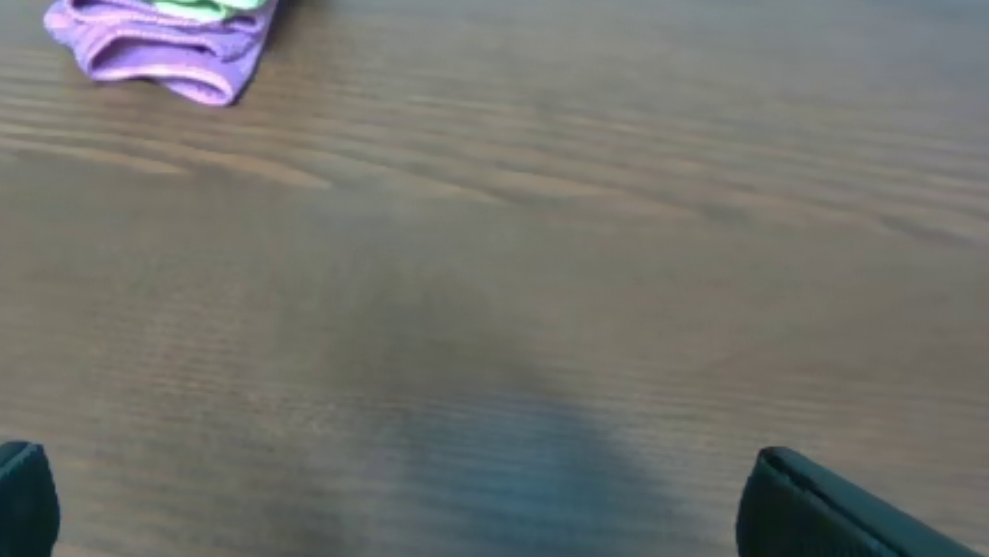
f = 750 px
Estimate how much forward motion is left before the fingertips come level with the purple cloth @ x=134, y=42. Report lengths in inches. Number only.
10.9
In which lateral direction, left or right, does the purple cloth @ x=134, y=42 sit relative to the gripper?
left
